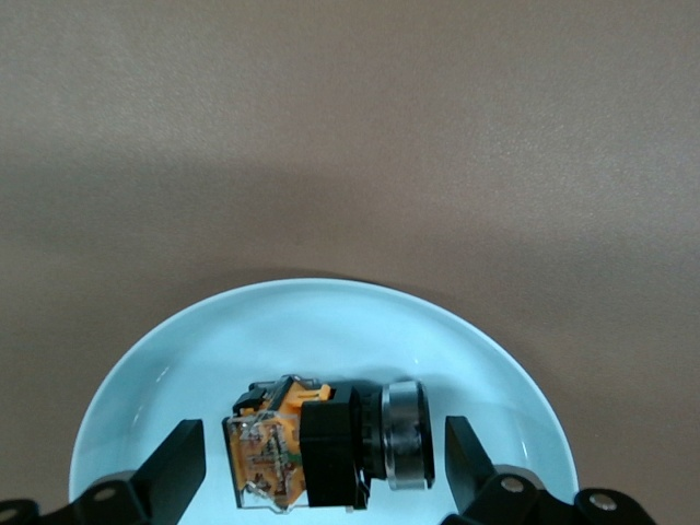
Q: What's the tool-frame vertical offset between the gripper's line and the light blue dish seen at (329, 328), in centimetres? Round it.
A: up: 4 centimeters
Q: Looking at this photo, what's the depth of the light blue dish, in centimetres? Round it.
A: about 16 centimeters
